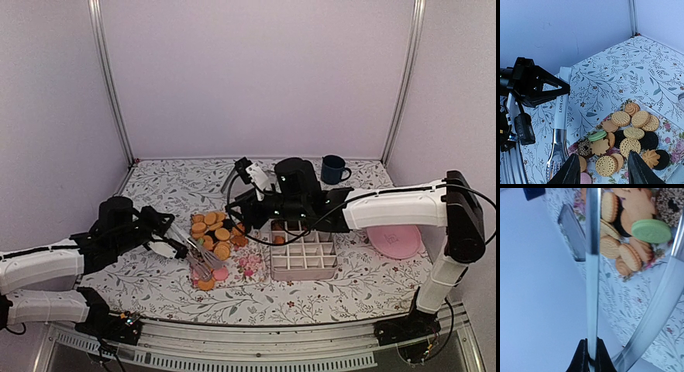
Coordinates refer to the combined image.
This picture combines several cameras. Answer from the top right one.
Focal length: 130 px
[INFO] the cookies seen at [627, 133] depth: 10.6 in.
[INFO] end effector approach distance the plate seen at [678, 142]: 4.7 in.
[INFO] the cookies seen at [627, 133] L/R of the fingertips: Right.
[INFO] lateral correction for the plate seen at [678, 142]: Right.
